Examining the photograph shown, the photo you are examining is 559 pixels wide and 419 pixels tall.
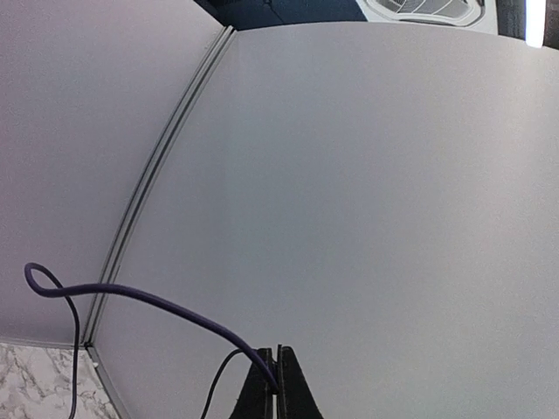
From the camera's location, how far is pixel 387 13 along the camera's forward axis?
5.338 feet

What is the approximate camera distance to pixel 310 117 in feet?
1.548

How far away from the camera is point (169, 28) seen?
60.4cm

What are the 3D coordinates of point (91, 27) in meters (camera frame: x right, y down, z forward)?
(-0.379, -0.378, 0.475)

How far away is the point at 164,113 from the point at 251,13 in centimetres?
355.5

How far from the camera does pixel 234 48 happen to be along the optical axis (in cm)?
67.9

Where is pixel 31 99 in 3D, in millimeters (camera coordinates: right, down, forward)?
(-484, -218, 444)

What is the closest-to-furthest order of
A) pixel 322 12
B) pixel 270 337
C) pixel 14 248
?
pixel 270 337
pixel 14 248
pixel 322 12

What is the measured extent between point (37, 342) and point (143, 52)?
770mm

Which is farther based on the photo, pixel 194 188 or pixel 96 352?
pixel 96 352

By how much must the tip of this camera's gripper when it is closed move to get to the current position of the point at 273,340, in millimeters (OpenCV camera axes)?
(1, 133, 298)

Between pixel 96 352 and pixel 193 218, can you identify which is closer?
pixel 193 218

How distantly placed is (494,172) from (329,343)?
29.1 cm

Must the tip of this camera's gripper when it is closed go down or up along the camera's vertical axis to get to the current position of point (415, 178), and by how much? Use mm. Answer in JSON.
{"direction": "up", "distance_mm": 88}

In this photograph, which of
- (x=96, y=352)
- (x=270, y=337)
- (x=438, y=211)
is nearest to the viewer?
(x=438, y=211)

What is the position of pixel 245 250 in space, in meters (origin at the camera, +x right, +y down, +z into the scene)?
(-0.041, 0.067, 0.469)

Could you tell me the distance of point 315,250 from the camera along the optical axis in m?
0.400

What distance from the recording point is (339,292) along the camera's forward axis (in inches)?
14.26

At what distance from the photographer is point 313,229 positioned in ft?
1.350

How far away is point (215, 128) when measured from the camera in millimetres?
612

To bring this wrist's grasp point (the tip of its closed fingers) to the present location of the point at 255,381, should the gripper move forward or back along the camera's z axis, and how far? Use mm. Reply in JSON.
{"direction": "back", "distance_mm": 22}

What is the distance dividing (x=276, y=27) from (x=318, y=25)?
0.126m

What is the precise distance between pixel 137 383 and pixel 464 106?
2.546 feet

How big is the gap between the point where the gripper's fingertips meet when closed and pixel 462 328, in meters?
0.279

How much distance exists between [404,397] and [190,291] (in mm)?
387

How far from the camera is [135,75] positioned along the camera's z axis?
1.956 ft
